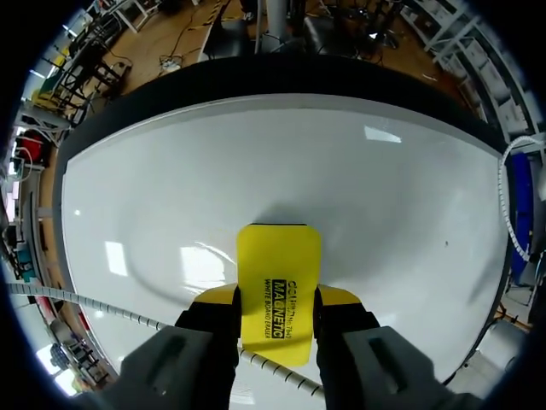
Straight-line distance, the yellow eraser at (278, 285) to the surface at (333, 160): 0.10 metres.
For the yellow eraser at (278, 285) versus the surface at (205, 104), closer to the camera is the yellow eraser at (278, 285).
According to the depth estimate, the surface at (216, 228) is 0.13 metres from the camera.
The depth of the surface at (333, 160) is 0.13 metres.
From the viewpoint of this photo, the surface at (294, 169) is 0.13 metres away.
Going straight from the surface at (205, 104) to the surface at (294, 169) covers 0.10 metres.
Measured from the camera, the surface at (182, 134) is 0.13 metres away.
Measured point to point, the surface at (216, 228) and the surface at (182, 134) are 0.09 metres apart.
